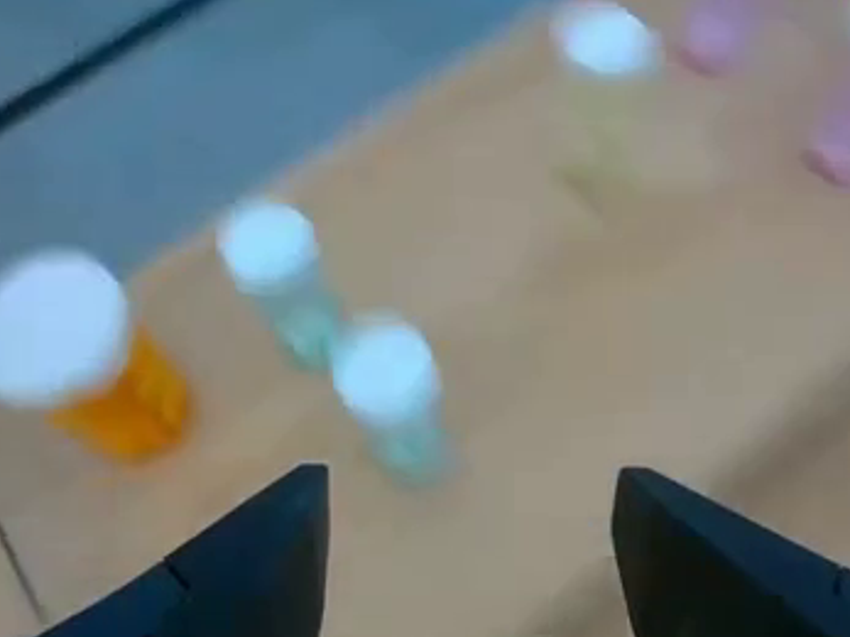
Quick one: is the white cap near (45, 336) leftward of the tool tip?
Yes
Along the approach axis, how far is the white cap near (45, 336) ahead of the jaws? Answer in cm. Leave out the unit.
11.2
